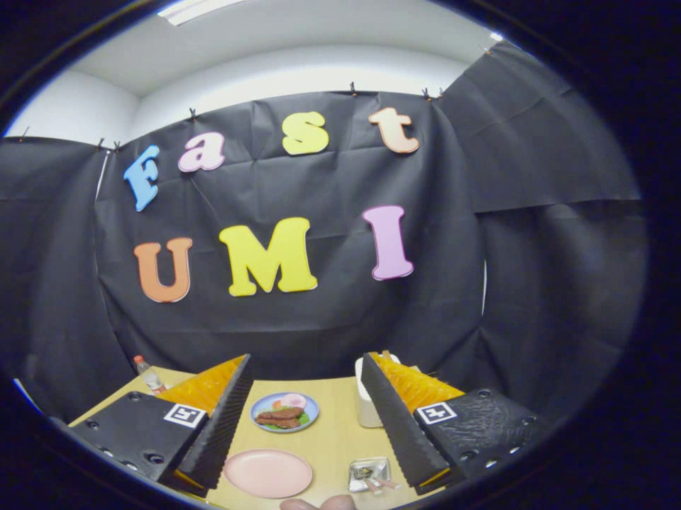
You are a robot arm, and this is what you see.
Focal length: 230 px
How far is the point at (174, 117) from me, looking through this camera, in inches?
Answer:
28.2 inches.
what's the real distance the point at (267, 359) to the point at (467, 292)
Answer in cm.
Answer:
87.1 centimeters.
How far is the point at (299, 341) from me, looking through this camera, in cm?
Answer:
79.9 centimeters.
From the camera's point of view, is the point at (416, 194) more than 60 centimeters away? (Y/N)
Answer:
Y.
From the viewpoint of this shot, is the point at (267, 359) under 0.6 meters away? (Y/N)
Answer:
N.
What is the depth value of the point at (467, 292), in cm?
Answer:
83.3 centimeters.
